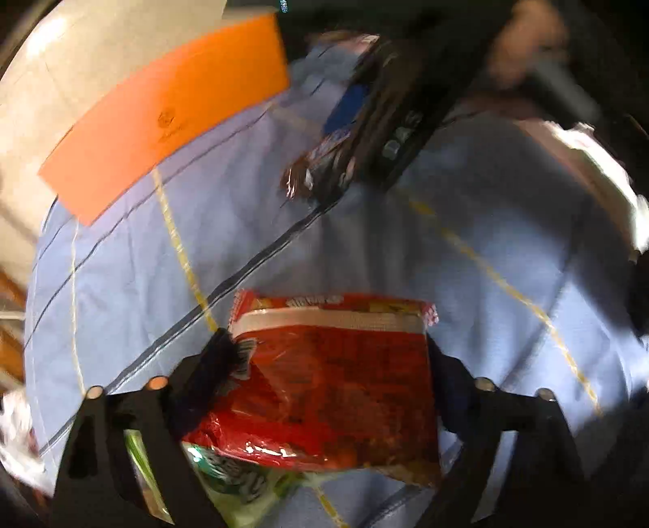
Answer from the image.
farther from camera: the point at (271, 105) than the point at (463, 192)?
Yep.

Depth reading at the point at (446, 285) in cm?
13.0cm, roughly.

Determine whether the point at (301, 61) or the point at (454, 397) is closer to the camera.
The point at (454, 397) is the nearer one.

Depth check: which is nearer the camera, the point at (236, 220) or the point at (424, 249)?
The point at (424, 249) is closest.

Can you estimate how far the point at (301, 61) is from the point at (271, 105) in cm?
Straight line: 20.5cm.

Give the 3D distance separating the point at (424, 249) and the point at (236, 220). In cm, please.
Roughly 13.2cm.

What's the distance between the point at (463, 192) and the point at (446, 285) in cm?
It comes to 7.9cm.

